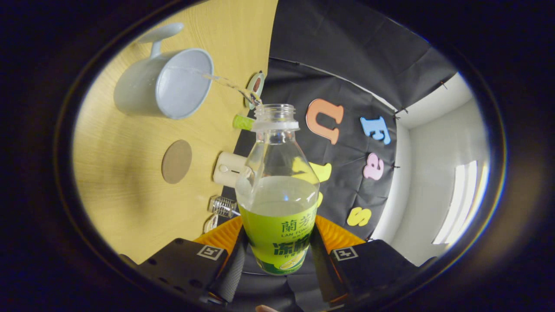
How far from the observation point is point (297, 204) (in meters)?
0.084

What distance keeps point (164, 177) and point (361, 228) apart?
1379mm

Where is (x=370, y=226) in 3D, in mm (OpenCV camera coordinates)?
(832, 732, 955)

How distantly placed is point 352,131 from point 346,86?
0.433 meters

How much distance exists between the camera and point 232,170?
19.85 inches

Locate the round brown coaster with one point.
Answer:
(177, 160)

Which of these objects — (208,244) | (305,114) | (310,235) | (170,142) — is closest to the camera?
(208,244)

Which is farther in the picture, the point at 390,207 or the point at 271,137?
the point at 390,207

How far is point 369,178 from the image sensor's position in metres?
0.945

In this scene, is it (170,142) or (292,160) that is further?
(170,142)

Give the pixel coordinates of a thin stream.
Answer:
(230, 85)

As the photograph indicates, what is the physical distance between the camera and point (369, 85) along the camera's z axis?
0.851m

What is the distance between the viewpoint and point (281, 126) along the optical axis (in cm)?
9.2

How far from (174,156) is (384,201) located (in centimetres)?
148.9

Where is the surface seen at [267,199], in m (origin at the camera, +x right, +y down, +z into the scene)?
(-0.009, 0.029, 0.084)

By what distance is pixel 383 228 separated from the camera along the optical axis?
3.339ft

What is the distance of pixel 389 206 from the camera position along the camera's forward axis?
3.323 feet

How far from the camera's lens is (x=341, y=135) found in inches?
35.70

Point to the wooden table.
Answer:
(121, 190)

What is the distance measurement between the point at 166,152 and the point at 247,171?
25.6 centimetres

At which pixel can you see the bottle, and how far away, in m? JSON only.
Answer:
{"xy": [277, 195], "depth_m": 0.085}

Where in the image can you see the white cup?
(166, 82)
